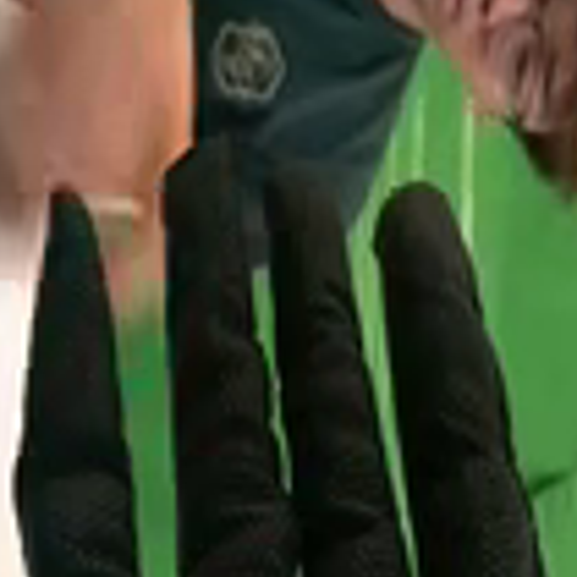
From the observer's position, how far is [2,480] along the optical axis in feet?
1.290

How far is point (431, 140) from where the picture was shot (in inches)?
58.24

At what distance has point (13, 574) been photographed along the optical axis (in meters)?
0.408

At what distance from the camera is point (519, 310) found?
149.0 centimetres
